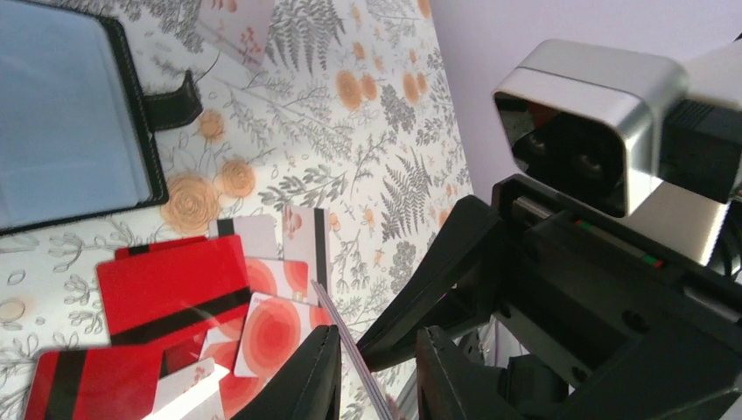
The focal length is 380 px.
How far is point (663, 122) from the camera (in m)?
0.084
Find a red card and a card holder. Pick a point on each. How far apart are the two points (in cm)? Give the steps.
Red card: at (173, 289), depth: about 21.7 cm
Card holder: at (50, 161), depth: about 16.7 cm
Difference across the image: about 7.3 cm
Depth difference = 21.7 - 16.7 = 5.0 cm
Straight-line distance = sqrt(difference across the image^2 + depth difference^2) = sqrt(7.3^2 + 5.0^2) = 8.8 cm
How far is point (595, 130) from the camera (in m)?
0.089
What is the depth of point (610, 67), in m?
0.093
